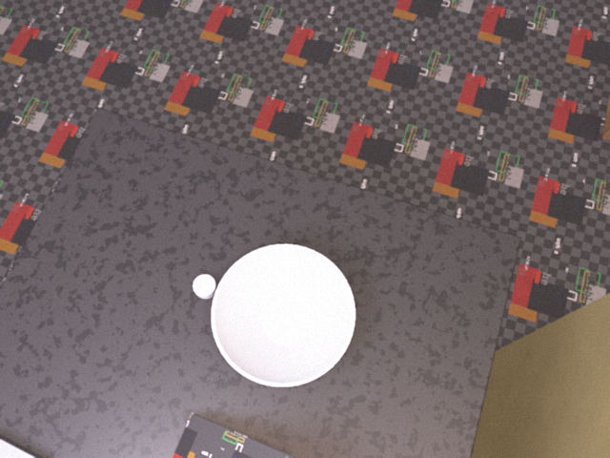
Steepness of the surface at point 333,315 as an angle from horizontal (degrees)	46 degrees
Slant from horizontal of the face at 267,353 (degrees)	43 degrees
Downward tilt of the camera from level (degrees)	70 degrees
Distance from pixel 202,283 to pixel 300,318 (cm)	12.8 centimetres
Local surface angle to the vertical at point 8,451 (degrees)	90 degrees
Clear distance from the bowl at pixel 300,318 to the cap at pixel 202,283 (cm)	3.5 centimetres
